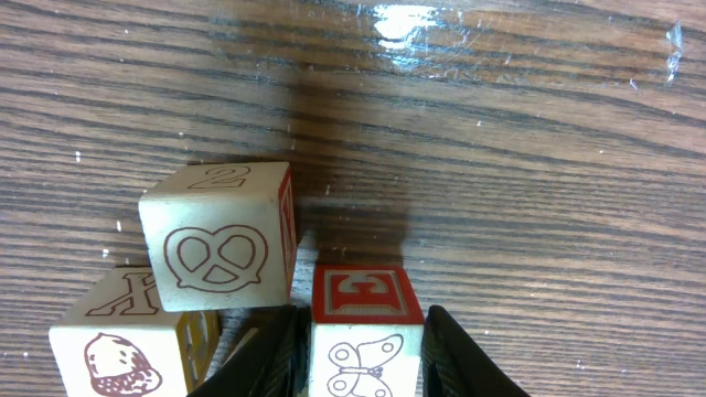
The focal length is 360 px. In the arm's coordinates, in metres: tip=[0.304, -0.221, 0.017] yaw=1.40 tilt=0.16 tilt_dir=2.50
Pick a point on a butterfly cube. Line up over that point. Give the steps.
Butterfly cube: at (366, 336)
Going straight down, the gripper lands at: (350, 326)
Error right in the image ≈ 0.004 m
Error up in the image ≈ 0.003 m
Image right, in the arm's axes = (cos(yaw), sin(yaw)) = (cos(1.40), sin(1.40)) = (0.170, 0.985)
Image up, in the arm's axes = (-sin(yaw), cos(yaw)) = (-0.985, 0.170)
Move = error right × image right + error up × image up = 0.004 × (0.170, 0.985) + 0.003 × (-0.985, 0.170) = (-0.002, 0.004) m
Goal = tip + move = (0.304, -0.221) + (-0.002, 0.004) = (0.302, -0.217) m
Distance to move = √((-0.002)² + 0.004²) = 0.004 m
Lined up to begin with (within 0.02 m)? 0.004 < 0.02, so yes
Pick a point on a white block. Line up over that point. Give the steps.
White block: at (237, 286)
Going straight down, the gripper lands at: (350, 326)
Error right in the image ≈ -0.026 m
Error up in the image ≈ 0.016 m
Image right, in the arm's axes = (cos(yaw), sin(yaw)) = (cos(1.40), sin(1.40)) = (0.170, 0.985)
Image up, in the arm's axes = (-sin(yaw), cos(yaw)) = (-0.985, 0.170)
Move = error right × image right + error up × image up = -0.026 × (0.170, 0.985) + 0.016 × (-0.985, 0.170) = (-0.020, -0.023) m
Goal = tip + move = (0.304, -0.221) + (-0.020, -0.023) = (0.284, -0.244) m
Distance to move = √((-0.020)² + (-0.023)²) = 0.030 m
Lined up to begin with (within 0.02 m)? 0.030 ≥ 0.02, so no
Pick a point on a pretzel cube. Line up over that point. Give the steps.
Pretzel cube: at (217, 251)
Going straight down, the gripper lands at: (350, 326)
Error right in the image ≈ -0.030 m
Error up in the image ≈ 0.025 m
Image right, in the arm's axes = (cos(yaw), sin(yaw)) = (cos(1.40), sin(1.40)) = (0.170, 0.985)
Image up, in the arm's axes = (-sin(yaw), cos(yaw)) = (-0.985, 0.170)
Move = error right × image right + error up × image up = -0.030 × (0.170, 0.985) + 0.025 × (-0.985, 0.170) = (-0.030, -0.025) m
Goal = tip + move = (0.304, -0.221) + (-0.030, -0.025) = (0.274, -0.246) m
Distance to move = √((-0.030)² + (-0.025)²) = 0.039 m
Lined up to begin with (within 0.02 m)? 0.039 ≥ 0.02, so no
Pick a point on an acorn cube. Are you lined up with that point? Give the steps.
Acorn cube: at (119, 355)
Going straight down, the gripper lands at: (350, 326)
Error right in the image ≈ -0.057 m
Error up in the image ≈ -0.004 m
Image right, in the arm's axes = (cos(yaw), sin(yaw)) = (cos(1.40), sin(1.40)) = (0.170, 0.985)
Image up, in the arm's axes = (-sin(yaw), cos(yaw)) = (-0.985, 0.170)
Move = error right × image right + error up × image up = -0.057 × (0.170, 0.985) + (-0.004) × (-0.985, 0.170) = (-0.006, -0.057) m
Goal = tip + move = (0.304, -0.221) + (-0.006, -0.057) = (0.298, -0.278) m
Distance to move = √((-0.006)² + (-0.057)²) = 0.057 m
Lined up (within 0.02 m)? 0.057 ≥ 0.02, so no
